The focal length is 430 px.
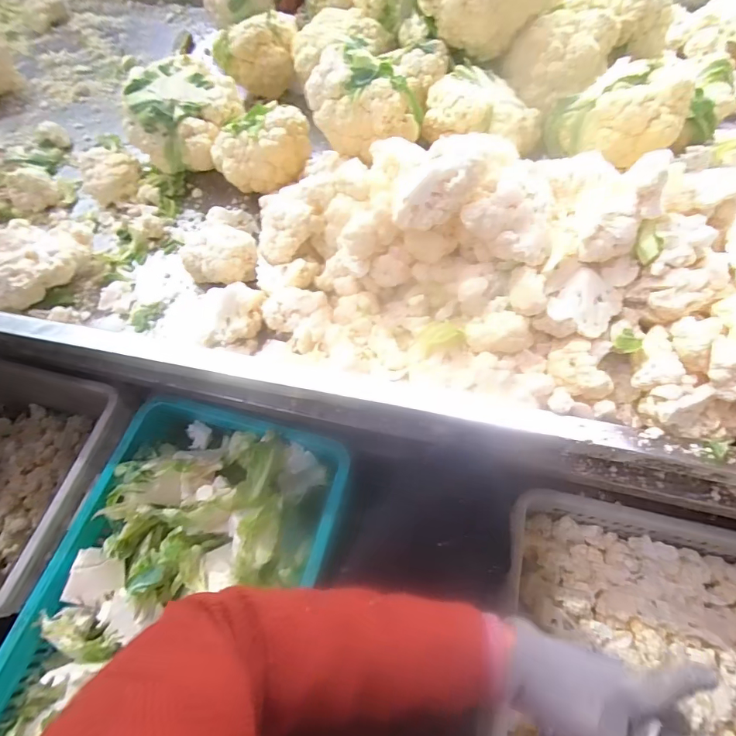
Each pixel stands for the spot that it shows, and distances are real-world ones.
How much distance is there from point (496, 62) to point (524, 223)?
0.49m

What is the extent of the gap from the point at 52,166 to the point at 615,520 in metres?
1.18

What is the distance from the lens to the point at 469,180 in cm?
44.0

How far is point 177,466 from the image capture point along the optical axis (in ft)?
1.97

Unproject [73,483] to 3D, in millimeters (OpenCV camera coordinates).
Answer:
(-443, 173, 653)

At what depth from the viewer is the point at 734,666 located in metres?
0.53

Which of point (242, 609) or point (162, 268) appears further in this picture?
point (162, 268)

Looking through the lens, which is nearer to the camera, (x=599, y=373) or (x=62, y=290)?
(x=599, y=373)

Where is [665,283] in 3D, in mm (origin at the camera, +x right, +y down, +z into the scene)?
(304, -86, 442)

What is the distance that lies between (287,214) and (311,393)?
262mm

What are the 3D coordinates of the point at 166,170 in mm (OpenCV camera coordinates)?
(-348, -343, 751)

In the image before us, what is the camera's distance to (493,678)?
0.965 feet

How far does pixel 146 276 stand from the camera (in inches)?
27.40

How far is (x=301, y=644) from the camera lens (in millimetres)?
289

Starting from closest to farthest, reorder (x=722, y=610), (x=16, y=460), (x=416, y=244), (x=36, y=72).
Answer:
(x=416, y=244) → (x=722, y=610) → (x=16, y=460) → (x=36, y=72)

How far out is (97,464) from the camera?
684 mm

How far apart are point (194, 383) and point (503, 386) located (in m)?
0.40

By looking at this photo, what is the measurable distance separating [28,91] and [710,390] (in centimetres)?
137.8

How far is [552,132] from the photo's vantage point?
2.163 ft

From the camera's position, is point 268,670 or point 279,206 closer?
point 268,670

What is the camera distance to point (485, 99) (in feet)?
2.06

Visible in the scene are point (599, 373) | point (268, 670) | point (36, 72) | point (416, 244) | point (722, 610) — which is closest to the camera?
point (268, 670)

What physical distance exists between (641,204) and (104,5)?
57.61 inches
